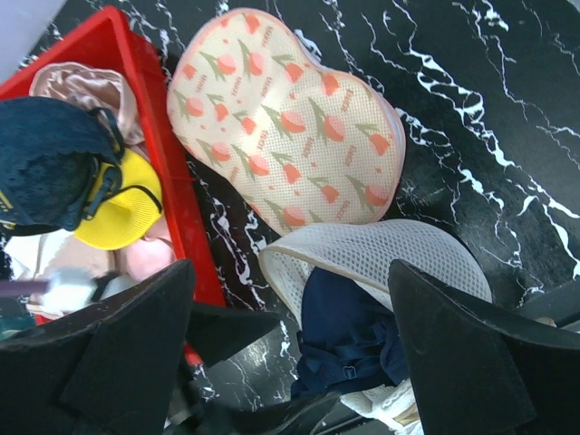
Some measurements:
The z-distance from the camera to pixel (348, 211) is 38.4 cm.
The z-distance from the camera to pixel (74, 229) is 41.8 cm.
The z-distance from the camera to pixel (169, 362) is 11.9 cm.
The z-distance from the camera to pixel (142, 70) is 42.8 cm.
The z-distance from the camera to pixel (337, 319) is 31.5 cm.
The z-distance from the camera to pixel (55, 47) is 45.9 cm.
